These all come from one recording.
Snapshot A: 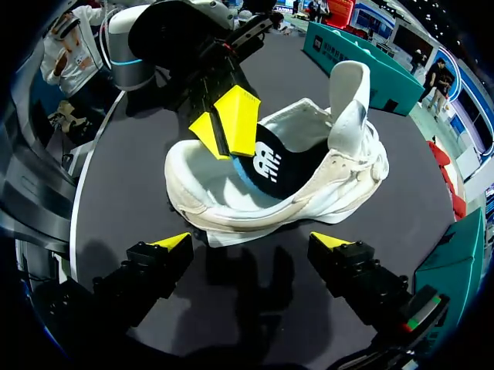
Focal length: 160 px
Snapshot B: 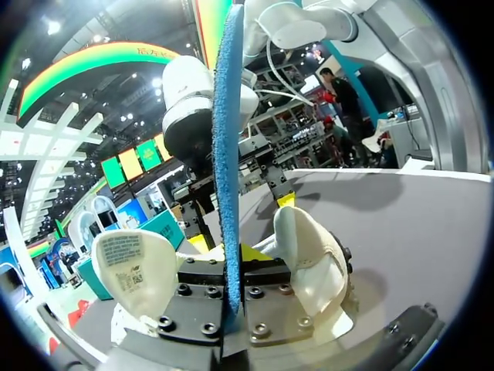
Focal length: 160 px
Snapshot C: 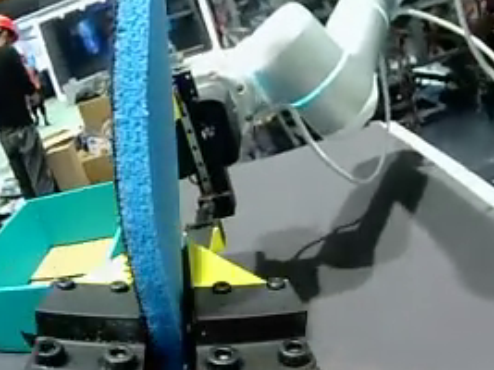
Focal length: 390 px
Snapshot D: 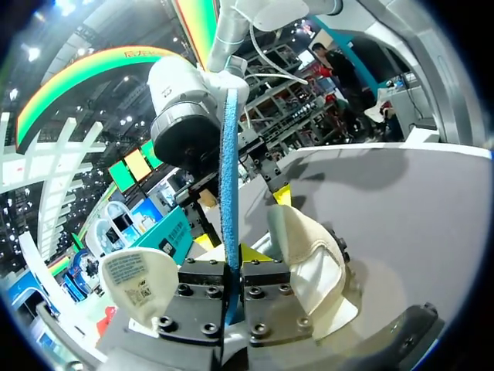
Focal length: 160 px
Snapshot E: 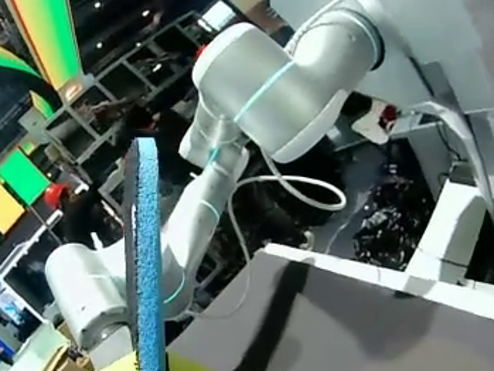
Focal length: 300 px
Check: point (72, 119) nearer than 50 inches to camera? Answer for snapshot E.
No

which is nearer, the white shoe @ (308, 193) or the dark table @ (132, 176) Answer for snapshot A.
The white shoe

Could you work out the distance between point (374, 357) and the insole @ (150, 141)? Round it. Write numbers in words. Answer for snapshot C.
Eighteen inches

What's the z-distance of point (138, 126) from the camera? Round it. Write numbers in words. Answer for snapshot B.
Two hundred eight inches

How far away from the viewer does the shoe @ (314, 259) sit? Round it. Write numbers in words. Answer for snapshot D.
Three inches

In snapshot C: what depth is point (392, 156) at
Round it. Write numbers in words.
Thirty-five inches

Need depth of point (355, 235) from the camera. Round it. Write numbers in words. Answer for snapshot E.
Seventy-six inches

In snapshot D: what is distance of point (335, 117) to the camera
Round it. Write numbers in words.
Eighty-six inches

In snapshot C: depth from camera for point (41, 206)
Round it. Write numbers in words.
Thirty-two inches

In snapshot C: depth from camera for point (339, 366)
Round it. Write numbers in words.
Seventeen inches

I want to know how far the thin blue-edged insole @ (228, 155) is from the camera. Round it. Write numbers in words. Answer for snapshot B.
Two inches

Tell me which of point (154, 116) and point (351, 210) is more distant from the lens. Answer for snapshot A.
Point (154, 116)

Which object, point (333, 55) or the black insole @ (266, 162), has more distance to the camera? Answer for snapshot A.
Point (333, 55)

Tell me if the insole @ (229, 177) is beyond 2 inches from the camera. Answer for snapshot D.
Yes

